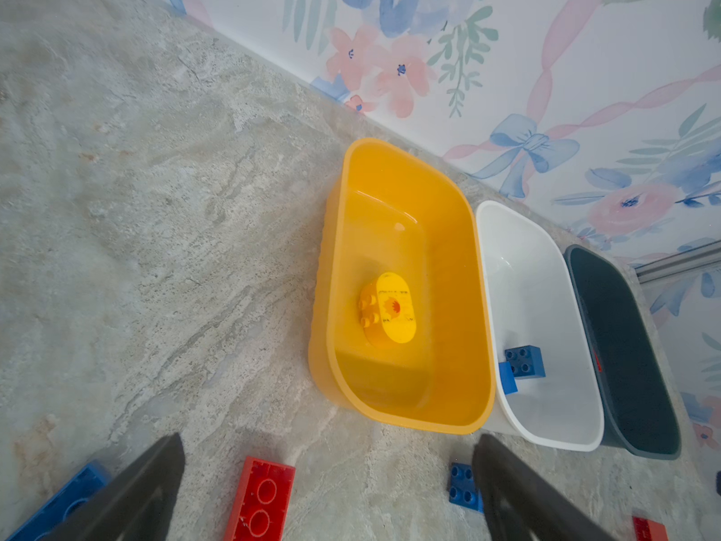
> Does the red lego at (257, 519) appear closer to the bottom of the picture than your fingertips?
Yes.
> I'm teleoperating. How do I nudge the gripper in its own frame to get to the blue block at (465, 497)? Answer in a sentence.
Go 12.2 cm to the right, 19.0 cm down and 9.3 cm forward.
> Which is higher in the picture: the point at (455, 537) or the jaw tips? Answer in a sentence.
The jaw tips are higher in the picture.
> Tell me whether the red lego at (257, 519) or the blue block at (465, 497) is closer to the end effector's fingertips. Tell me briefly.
Pretty sure it's the red lego.
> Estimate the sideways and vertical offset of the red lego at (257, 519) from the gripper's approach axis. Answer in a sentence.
It's 4.3 cm to the left and 12.8 cm down in the gripper's frame.
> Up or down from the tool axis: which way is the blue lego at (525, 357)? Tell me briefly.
It's down in the gripper's frame.
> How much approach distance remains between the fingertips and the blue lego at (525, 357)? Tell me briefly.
Looks like 21.2 cm.
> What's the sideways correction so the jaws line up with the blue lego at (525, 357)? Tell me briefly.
23.4 cm to the right or so.
